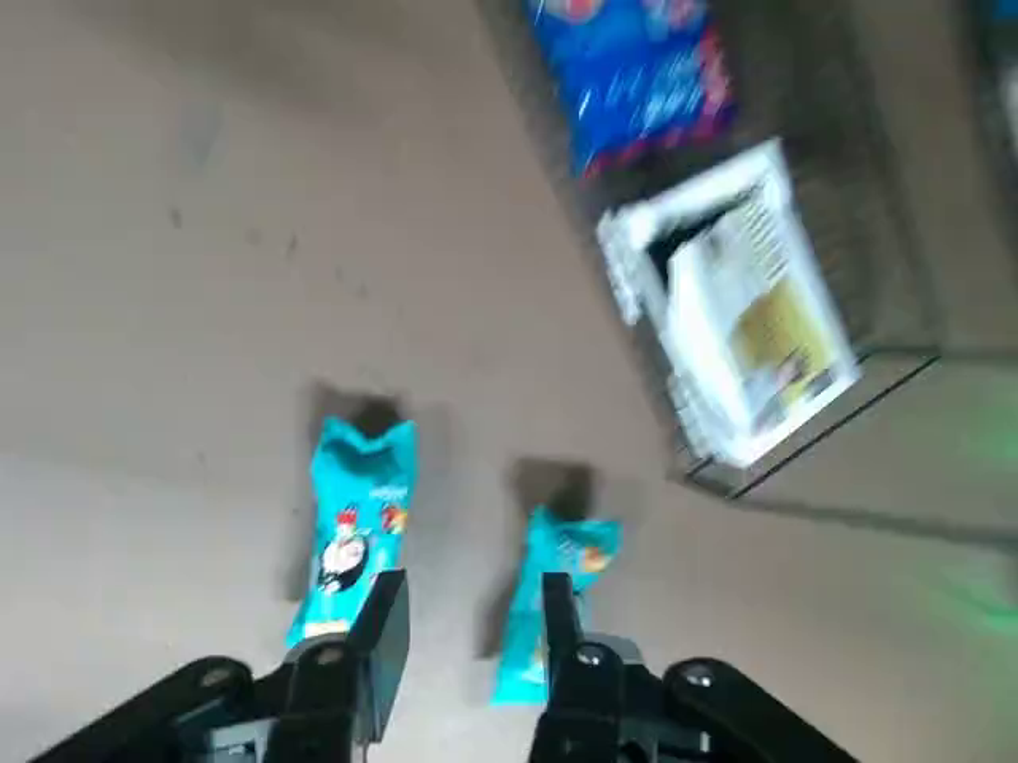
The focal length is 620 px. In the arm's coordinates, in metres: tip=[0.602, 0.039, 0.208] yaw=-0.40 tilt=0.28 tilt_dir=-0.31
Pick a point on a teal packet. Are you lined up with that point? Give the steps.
Teal packet: at (361, 476)
Going straight down, the gripper lands at: (403, 460)
Gap right in the image ≈ -0.022 m
Gap up in the image ≈ -0.005 m
Image right, in the arm's axes = (cos(yaw), sin(yaw)) = (cos(-0.40), sin(-0.40)) = (0.921, -0.389)
Image up, in the arm's axes = (-sin(yaw), cos(yaw)) = (0.389, 0.921)
Move = gap right × image right + gap up × image up = -0.022 × (0.921, -0.389) + (-0.005) × (0.389, 0.921) = (-0.022, 0.004) m
Target = tip + move = (0.602, 0.039) + (-0.022, 0.004) = (0.580, 0.043) m
Distance to move = √((-0.022)² + 0.004²) = 0.022 m
Lined up (within 0.02 m)? 0.022 ≥ 0.02, so no
